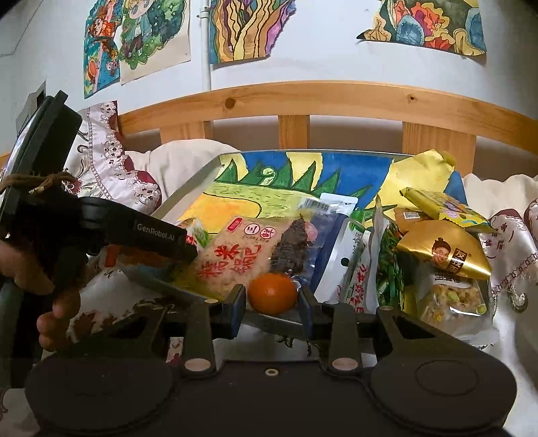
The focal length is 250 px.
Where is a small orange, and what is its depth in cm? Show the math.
Location: (273, 293)
Opposite edges: (273, 272), (273, 315)
Apparent span = 315 - 272 = 43 px
True span ≈ 2.5 cm
Distance from the camera = focal length * true span / apparent span = 250 * 2.5 / 43 = 14.5 cm
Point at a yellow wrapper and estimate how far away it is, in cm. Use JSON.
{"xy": [444, 208], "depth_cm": 15.5}
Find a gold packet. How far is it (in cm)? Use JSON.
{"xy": [444, 249], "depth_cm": 12.4}
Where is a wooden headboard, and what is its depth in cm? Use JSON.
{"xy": [336, 101], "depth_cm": 31.8}
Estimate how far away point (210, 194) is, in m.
0.37
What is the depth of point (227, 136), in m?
0.42
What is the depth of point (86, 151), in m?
0.38
